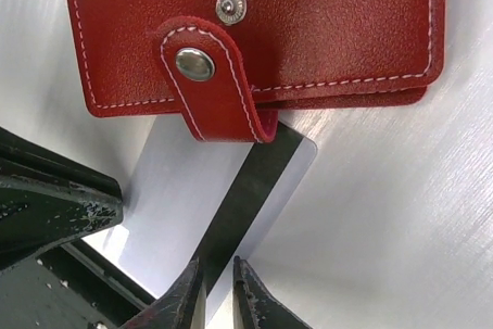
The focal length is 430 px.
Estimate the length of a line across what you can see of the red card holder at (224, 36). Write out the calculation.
Physical size ≈ 10.4 cm
Edges: (75, 44), (443, 44)
Apparent size = 443 - 75 = 368 px
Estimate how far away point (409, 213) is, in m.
0.123
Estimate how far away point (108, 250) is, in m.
0.176
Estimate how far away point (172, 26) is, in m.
0.093
